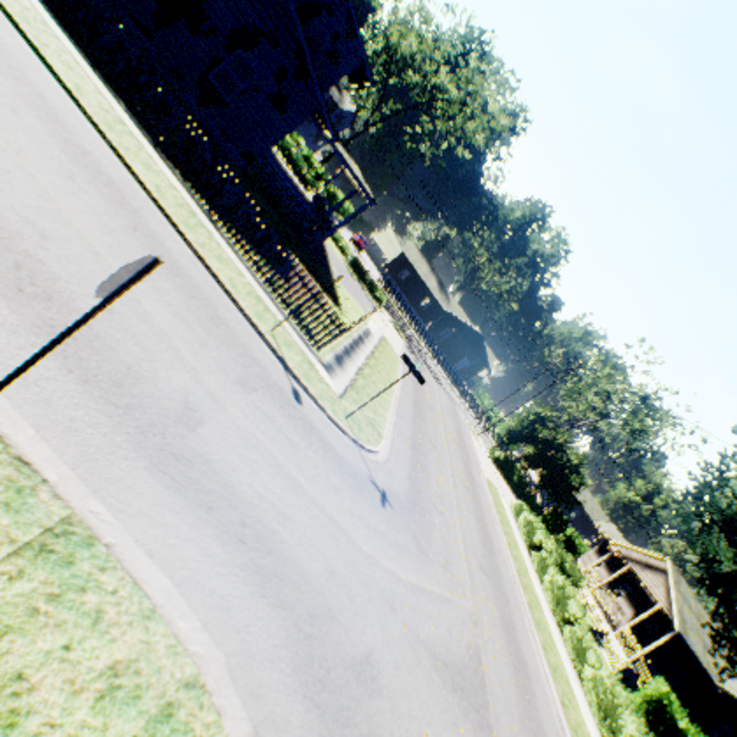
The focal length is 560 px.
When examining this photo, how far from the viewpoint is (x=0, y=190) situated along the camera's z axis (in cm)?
851

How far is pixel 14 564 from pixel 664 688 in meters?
32.3

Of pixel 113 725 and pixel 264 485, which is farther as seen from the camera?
pixel 264 485

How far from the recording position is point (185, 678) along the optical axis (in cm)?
512

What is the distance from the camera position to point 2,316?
6724 mm

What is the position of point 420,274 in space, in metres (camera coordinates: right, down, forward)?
(7.53, -12.70, 78.64)

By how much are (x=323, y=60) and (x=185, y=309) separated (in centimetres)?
2512

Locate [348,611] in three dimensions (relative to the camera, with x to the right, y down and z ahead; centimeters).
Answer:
(-29, 383, 863)

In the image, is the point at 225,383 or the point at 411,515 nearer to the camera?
the point at 225,383

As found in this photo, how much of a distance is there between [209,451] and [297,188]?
32602 millimetres

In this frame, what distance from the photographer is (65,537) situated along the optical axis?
16.9 feet

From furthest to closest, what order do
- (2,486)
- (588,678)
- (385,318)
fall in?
(385,318) > (588,678) > (2,486)

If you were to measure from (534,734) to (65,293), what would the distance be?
12939 millimetres

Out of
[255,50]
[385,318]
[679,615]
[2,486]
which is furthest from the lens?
[385,318]

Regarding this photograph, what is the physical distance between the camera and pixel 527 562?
27576 millimetres

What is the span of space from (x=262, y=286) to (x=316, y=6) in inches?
813

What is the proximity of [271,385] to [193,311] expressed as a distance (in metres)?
2.18

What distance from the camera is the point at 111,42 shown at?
1706cm

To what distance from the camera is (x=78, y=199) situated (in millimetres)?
10465

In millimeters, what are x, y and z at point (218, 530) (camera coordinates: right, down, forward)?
(-1868, 2090, 7275)

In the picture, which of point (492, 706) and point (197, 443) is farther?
point (492, 706)

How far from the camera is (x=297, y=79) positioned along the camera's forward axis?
22.6 metres

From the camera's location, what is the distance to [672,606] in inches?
1170
